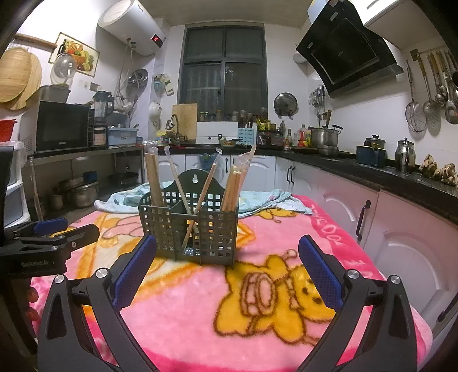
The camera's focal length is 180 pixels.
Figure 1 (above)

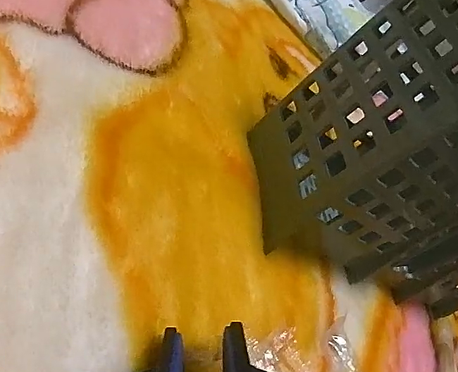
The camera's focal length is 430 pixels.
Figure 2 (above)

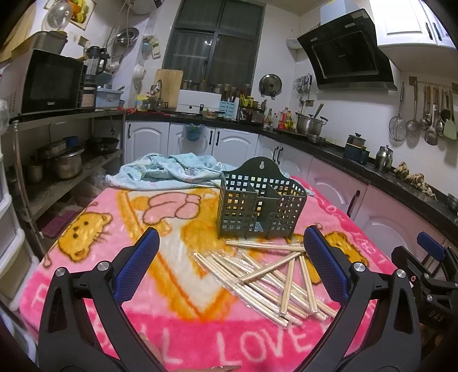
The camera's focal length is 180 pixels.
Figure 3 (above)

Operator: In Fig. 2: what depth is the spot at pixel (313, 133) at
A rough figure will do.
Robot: 172 mm
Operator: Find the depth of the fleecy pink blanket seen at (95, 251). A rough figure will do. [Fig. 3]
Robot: 228 mm
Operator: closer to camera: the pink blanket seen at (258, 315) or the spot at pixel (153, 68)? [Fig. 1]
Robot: the pink blanket seen at (258, 315)
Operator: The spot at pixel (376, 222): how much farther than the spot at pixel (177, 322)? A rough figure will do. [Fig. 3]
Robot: 290 mm
